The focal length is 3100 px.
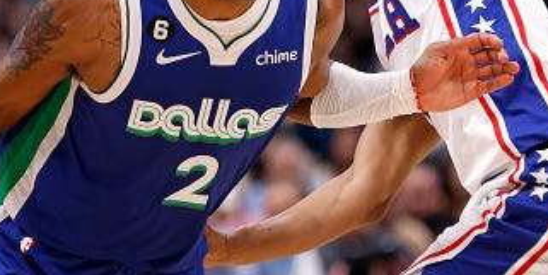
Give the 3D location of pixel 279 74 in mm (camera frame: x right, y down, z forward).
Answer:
(16, -191, 9375)

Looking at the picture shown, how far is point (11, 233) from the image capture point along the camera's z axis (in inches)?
371

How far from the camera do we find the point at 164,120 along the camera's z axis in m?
9.02

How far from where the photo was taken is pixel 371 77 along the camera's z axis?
9.79m

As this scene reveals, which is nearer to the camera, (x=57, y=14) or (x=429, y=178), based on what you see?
(x=57, y=14)

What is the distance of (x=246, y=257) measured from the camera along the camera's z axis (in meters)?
10.7

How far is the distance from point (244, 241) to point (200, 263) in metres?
0.86

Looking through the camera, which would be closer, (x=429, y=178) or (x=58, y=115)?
(x=58, y=115)

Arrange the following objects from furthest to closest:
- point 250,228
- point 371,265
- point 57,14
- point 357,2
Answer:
1. point 357,2
2. point 371,265
3. point 250,228
4. point 57,14

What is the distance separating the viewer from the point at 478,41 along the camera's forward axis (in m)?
8.76

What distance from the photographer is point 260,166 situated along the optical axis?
2030 centimetres

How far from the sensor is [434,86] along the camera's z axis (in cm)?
903

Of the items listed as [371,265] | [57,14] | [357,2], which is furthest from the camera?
[357,2]

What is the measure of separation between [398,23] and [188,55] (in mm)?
918

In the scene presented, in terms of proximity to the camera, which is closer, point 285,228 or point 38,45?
point 38,45

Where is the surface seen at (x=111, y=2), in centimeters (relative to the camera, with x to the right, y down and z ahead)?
(-47, -39, 888)

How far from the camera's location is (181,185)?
9234mm

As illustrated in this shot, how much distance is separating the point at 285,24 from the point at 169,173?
61 centimetres

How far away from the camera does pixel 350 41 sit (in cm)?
2341

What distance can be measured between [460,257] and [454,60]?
0.66 metres

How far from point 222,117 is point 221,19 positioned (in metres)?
0.29

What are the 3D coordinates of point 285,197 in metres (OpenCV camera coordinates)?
(0.07, 0.35, 18.06)

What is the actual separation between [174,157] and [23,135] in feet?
1.80
